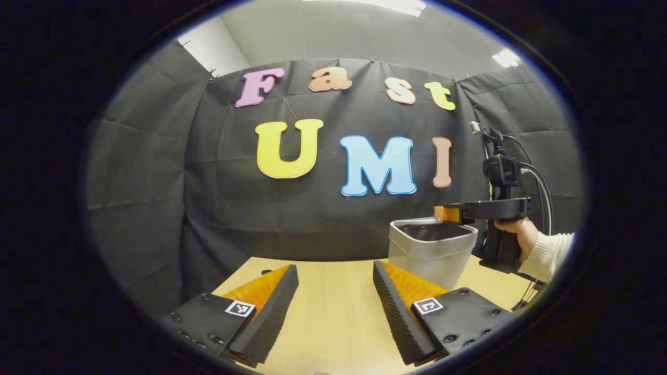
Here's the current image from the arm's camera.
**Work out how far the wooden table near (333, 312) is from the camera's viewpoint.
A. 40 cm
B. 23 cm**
A

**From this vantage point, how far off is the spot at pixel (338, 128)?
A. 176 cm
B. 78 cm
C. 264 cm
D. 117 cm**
B

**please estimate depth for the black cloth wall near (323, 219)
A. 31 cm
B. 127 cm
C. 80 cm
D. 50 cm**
C

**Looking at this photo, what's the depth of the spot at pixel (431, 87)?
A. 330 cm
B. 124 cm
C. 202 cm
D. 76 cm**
D

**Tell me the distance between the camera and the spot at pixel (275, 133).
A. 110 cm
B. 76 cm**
B

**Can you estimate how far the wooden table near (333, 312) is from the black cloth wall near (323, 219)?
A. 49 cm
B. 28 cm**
A

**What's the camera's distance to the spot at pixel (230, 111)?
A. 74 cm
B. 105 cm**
A

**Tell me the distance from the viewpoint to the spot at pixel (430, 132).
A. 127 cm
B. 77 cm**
B

